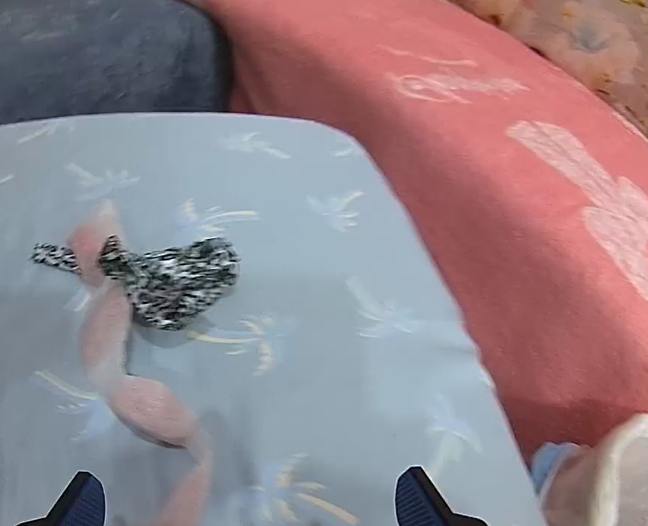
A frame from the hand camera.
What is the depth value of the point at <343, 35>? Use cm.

47.4 centimetres.

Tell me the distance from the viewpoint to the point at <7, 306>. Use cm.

19.8 centimetres.

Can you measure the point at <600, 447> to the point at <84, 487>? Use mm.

306 millimetres.

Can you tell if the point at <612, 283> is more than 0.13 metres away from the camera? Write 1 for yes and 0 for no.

1

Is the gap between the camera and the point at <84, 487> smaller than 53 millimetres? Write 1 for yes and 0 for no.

0

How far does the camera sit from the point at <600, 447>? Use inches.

9.9 inches.

